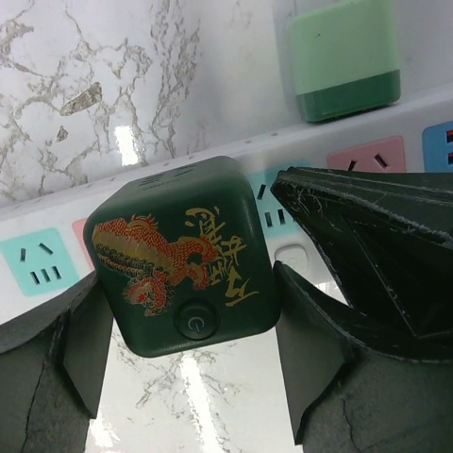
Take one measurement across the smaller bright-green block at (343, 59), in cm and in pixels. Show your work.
Real size ≈ 4.3 cm
Edges: (292, 67), (397, 52)
Size in pixels = √((397 - 292)² + (67 - 52)²) = 106 px
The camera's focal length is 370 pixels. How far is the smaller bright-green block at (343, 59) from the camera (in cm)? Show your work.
Distance = focal length · real size / size in pixels = 370 · 4.3 / 106 = 15.0 cm
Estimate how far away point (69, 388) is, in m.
0.09
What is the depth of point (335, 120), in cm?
16.7
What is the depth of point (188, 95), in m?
0.19
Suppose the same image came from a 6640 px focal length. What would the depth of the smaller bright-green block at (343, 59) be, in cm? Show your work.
Distance = focal length · real size / size in pixels = 6640 · 4.3 / 106 = 269.4 cm
